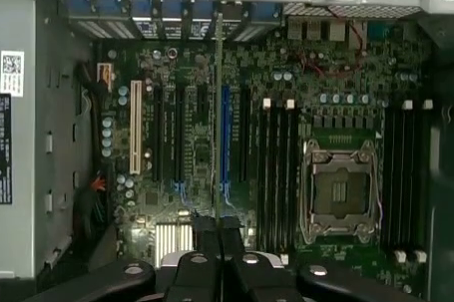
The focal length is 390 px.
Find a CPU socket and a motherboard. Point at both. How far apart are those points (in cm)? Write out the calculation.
CPU socket: at (338, 183), depth ≈ 38.1 cm
Motherboard: at (318, 107), depth ≈ 38.0 cm
Offset in the image plane ≈ 7.7 cm
Depth offset = 38.1 - 38.0 = 0.1 cm
Straight-line distance = sqrt(offset in the image plane^2 + depth offset^2) = sqrt(7.7^2 + 0.1^2) = 7.7 cm
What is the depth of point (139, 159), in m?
0.359
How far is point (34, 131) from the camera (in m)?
0.226
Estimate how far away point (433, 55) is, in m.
0.381
